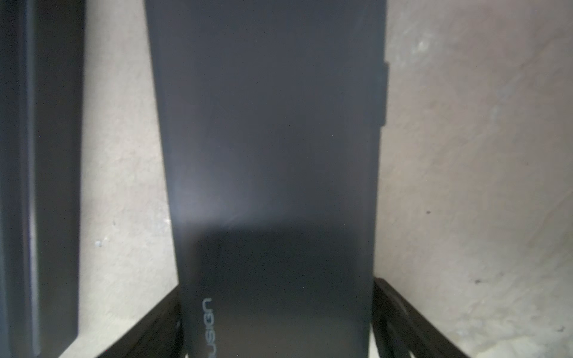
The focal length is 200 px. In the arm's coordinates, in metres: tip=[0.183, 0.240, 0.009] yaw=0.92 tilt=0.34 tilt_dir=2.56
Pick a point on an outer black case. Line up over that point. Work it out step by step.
Outer black case: at (56, 91)
Where the gripper would land: (284, 287)
Gap right in the image ≈ -0.086 m
Gap up in the image ≈ 0.082 m
Image right, in the arm's axes = (cos(yaw), sin(yaw)) = (cos(0.92), sin(0.92)) = (0.606, 0.796)
Image up, in the arm's axes = (-sin(yaw), cos(yaw)) = (-0.796, 0.606)
Move = gap right × image right + gap up × image up = -0.086 × (0.606, 0.796) + 0.082 × (-0.796, 0.606) = (-0.117, -0.019) m
Target = tip + move = (0.183, 0.240) + (-0.117, -0.019) = (0.066, 0.221) m
Length of the move = √((-0.117)² + (-0.019)²) = 0.119 m
Lined up before the move (within 0.02 m)? 0.119 ≥ 0.02, so no
